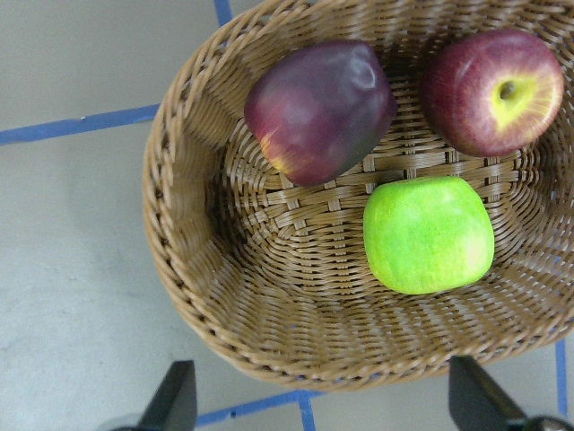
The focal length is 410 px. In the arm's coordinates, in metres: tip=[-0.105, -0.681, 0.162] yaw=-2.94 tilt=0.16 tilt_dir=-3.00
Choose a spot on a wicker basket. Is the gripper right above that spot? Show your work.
Wicker basket: pixel (206, 270)
Where the gripper would land: (275, 276)
Offset right in the image ≈ -0.047 m
Offset up in the image ≈ 0.016 m
Image right, in the arm's axes = (cos(yaw), sin(yaw)) = (cos(-2.94), sin(-2.94)) = (-0.980, -0.200)
Image up, in the arm's axes = (-sin(yaw), cos(yaw)) = (0.200, -0.980)
Move = offset right · image right + offset up · image up = -0.047 · (-0.980, -0.200) + 0.016 · (0.200, -0.980) = (0.049, -0.006) m
Target = tip + move = (-0.105, -0.681) + (0.049, -0.006) = (-0.056, -0.687) m
Distance to move = √(0.049² + (-0.006)²) = 0.049 m
Lined up (within 0.02 m)? 0.049 ≥ 0.02, so no
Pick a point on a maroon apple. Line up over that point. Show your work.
Maroon apple: pixel (317, 107)
Where the gripper would land: (275, 276)
Offset right in the image ≈ 0.017 m
Offset up in the image ≈ 0.110 m
Image right, in the arm's axes = (cos(yaw), sin(yaw)) = (cos(-2.94), sin(-2.94)) = (-0.980, -0.200)
Image up, in the arm's axes = (-sin(yaw), cos(yaw)) = (0.200, -0.980)
Move = offset right · image right + offset up · image up = 0.017 · (-0.980, -0.200) + 0.110 · (0.200, -0.980) = (0.005, -0.111) m
Target = tip + move = (-0.105, -0.681) + (0.005, -0.111) = (-0.100, -0.792) m
Distance to move = √(0.005² + (-0.111)²) = 0.111 m
Lined up before moving (within 0.02 m)? 0.111 ≥ 0.02, so no
